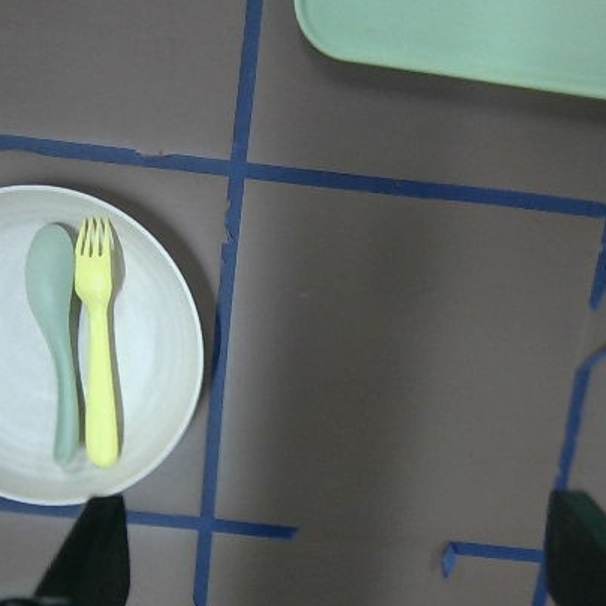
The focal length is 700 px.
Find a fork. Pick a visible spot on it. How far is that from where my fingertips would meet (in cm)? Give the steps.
Where the fingertips would meet: pixel (334, 508), depth ≈ 15.9 cm
Fork: pixel (95, 243), depth ≈ 42.7 cm
Ahead = object depth - fingertip depth = 42.7 - 15.9 = 26.8 cm
Right of the fingertips ≈ -12.7 cm
Down from the fingertips ≈ -9.7 cm
Straight-line distance = √(ahead² + right² + down²) = √(26.8² + (-12.7)² + (-9.7)²) = 31.2 cm
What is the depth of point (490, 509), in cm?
48.7
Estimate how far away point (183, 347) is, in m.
0.45
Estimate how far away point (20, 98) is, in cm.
42.8
